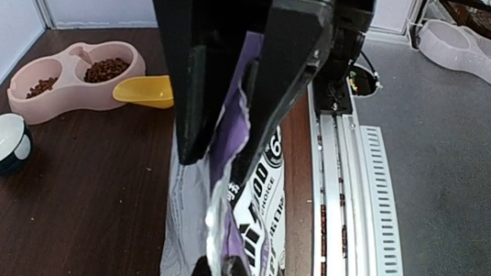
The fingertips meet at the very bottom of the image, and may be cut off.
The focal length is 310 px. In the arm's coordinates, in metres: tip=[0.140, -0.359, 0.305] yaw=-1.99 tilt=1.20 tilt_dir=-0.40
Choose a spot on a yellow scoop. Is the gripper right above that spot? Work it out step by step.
Yellow scoop: at (144, 91)
Where the gripper would land: (219, 270)
Error right in the picture ≈ -0.142 m
Error up in the picture ≈ 0.356 m
Picture right, in the arm's axes = (cos(yaw), sin(yaw)) = (cos(-1.99), sin(-1.99)) = (-0.407, -0.913)
Picture up, in the arm's axes = (-sin(yaw), cos(yaw)) = (0.913, -0.407)
Move = error right × picture right + error up × picture up = -0.142 × (-0.407, -0.913) + 0.356 × (0.913, -0.407) = (0.383, -0.015) m
New position = tip + move = (0.140, -0.359) + (0.383, -0.015) = (0.523, -0.374) m
Distance to move = √(0.383² + (-0.015)²) = 0.383 m
Lined up (within 0.02 m)? 0.383 ≥ 0.02, so no
